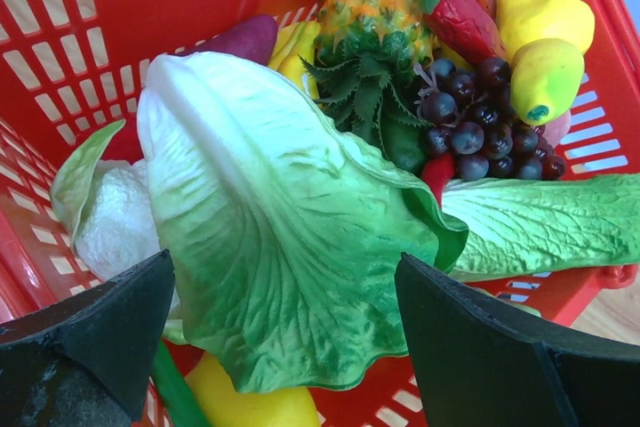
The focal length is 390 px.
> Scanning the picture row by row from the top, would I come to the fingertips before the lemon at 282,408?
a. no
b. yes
b
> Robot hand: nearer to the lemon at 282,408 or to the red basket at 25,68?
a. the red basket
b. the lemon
b
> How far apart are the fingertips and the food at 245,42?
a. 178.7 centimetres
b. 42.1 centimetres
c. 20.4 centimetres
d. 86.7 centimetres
c
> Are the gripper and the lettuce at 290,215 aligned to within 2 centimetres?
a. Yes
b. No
a
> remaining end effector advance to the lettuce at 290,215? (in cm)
1.7 centimetres.
